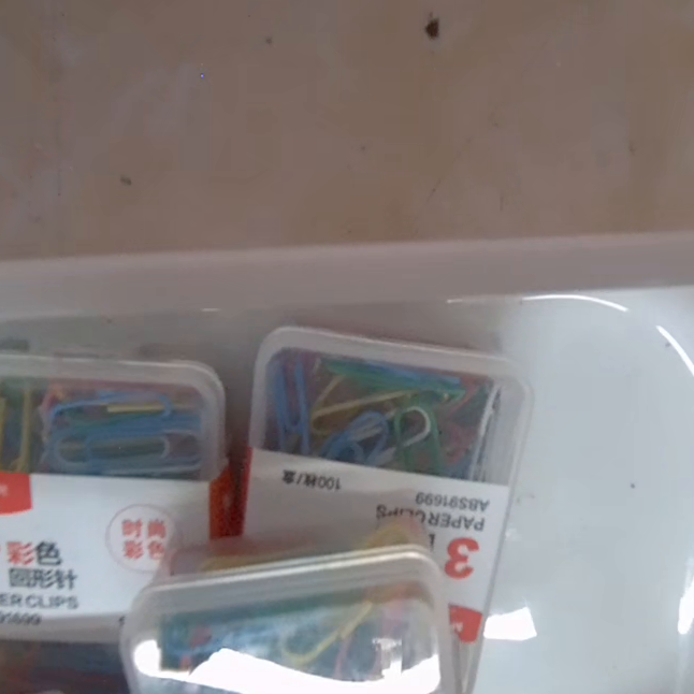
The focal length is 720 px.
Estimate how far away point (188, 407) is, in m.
0.128
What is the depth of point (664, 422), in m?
0.162
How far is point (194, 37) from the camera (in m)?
0.136
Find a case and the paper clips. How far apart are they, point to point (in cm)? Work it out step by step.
Case: at (301, 650), depth ~ 11.8 cm
Paper clips: at (68, 483), depth ~ 12.9 cm
Difference in the image plane ~ 4.9 cm
Depth difference = 12.9 - 11.8 = 1.1 cm
Distance = sqrt(difference in the image plane**2 + depth difference**2) = sqrt(4.9**2 + 1.1**2) = 5.0 cm
